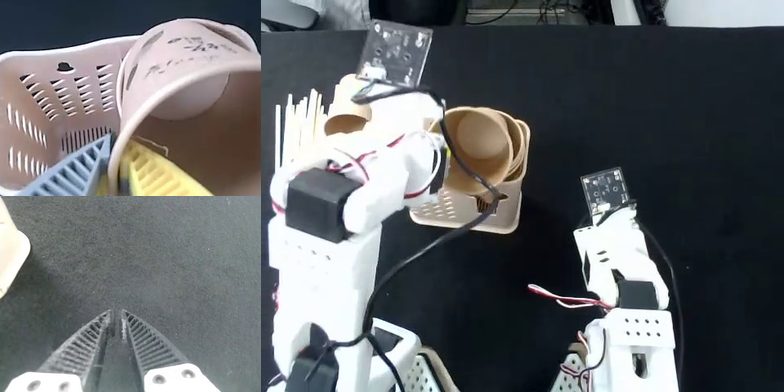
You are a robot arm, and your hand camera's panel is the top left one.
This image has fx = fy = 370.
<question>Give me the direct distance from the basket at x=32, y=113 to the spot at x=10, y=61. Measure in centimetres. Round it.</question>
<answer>7 centimetres</answer>
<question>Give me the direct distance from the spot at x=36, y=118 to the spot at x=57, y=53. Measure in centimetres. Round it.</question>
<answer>8 centimetres</answer>
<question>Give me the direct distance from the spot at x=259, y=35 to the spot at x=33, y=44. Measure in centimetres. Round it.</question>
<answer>24 centimetres</answer>
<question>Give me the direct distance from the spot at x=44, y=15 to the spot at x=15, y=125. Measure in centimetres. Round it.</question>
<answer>19 centimetres</answer>
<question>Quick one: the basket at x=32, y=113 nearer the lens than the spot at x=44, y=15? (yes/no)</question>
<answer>Yes</answer>
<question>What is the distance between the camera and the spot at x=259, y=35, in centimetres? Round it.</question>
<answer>40 centimetres</answer>
